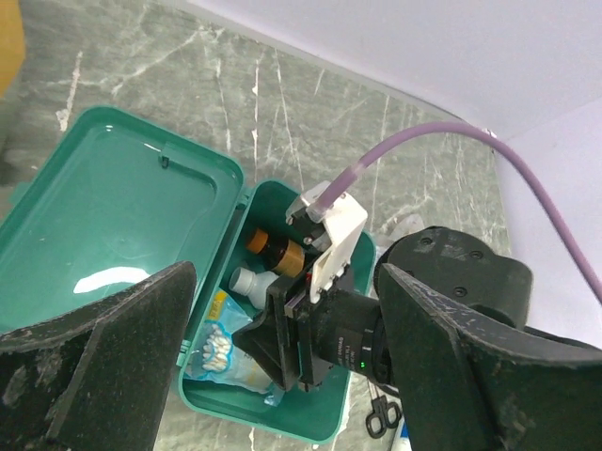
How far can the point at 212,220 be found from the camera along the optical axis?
336mm

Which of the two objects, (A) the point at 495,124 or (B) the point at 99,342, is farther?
(A) the point at 495,124

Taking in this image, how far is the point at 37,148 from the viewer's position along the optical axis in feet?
1.224

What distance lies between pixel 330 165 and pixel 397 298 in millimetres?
476

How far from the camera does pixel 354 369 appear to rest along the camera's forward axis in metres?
0.264

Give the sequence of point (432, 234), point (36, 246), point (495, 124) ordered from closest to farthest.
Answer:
point (432, 234), point (36, 246), point (495, 124)

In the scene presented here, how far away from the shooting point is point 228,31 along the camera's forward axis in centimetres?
54.0

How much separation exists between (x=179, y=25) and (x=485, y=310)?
20.51 inches

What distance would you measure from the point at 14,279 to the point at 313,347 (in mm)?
238

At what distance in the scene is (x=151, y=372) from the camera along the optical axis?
10.5 centimetres

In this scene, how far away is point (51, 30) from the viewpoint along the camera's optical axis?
41.0 centimetres

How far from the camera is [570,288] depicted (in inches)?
28.92

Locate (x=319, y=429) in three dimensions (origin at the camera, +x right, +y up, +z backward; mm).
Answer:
(18, -187, -339)

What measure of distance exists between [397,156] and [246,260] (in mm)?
364

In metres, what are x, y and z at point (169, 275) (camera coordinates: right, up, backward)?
(-0.044, -0.016, -0.124)

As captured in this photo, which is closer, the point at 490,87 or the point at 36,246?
the point at 36,246

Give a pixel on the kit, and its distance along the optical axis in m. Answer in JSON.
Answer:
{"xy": [122, 207], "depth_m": 0.330}

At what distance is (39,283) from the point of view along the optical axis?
29.0 centimetres
